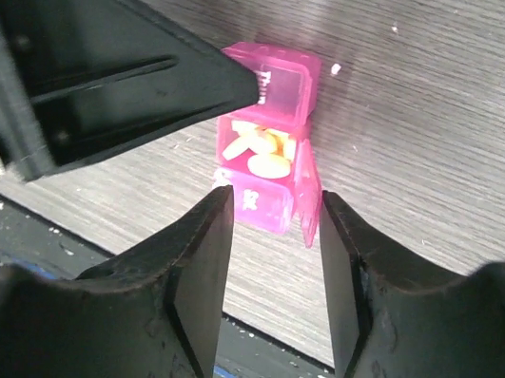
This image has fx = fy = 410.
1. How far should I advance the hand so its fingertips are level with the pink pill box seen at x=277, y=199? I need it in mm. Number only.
21
